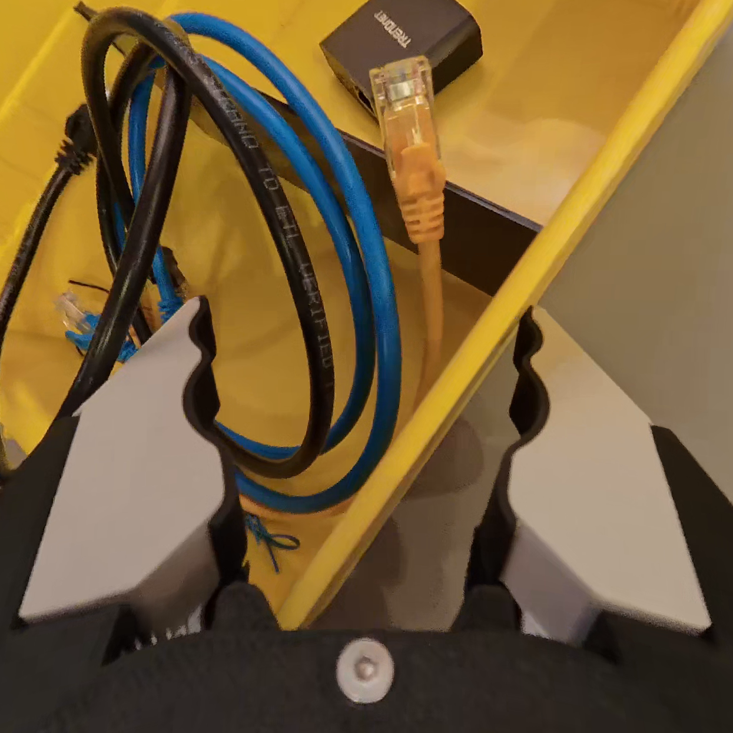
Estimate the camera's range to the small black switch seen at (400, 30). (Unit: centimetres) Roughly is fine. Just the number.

19

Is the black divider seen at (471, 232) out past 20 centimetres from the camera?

No.

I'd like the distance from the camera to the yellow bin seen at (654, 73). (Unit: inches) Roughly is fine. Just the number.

4

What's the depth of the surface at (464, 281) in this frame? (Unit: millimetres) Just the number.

181

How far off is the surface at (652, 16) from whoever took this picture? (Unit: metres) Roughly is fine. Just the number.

0.18

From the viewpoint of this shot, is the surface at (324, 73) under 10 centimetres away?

No.

